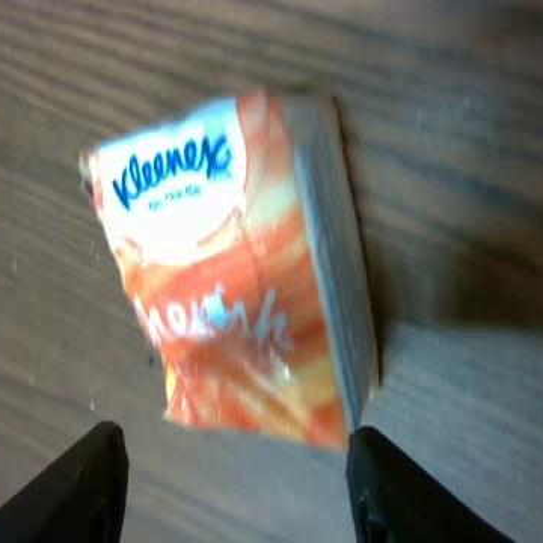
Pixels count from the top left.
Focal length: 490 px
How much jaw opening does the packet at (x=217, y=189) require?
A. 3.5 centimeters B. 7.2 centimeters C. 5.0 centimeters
C

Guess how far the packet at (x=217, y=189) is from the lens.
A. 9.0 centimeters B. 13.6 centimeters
A

